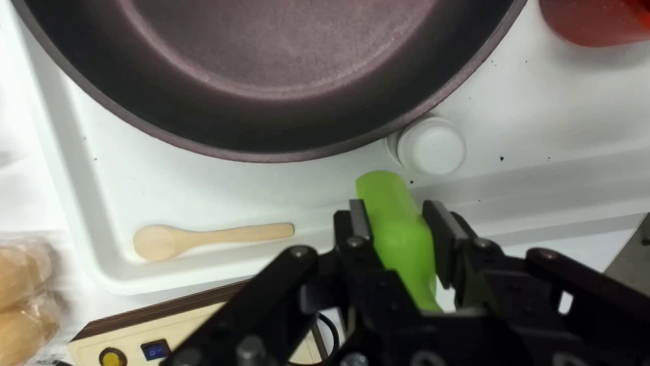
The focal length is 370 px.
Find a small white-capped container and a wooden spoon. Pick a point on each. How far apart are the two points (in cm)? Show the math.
Small white-capped container: pixel (433, 147), depth ≈ 20.5 cm
Wooden spoon: pixel (162, 243), depth ≈ 29.5 cm
Gap across the image ≈ 20.0 cm
Depth gap = 29.5 − 20.5 = 9.0 cm
Distance = √(gap across the image² + depth gap²) = √(20.0² + 9.0²) = 21.9 cm
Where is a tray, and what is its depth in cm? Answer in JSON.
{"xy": [76, 213], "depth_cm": 27.6}
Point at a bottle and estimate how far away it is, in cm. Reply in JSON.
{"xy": [399, 224], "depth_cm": 15.3}
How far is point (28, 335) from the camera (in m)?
0.279
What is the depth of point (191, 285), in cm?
30.2
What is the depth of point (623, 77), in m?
0.255
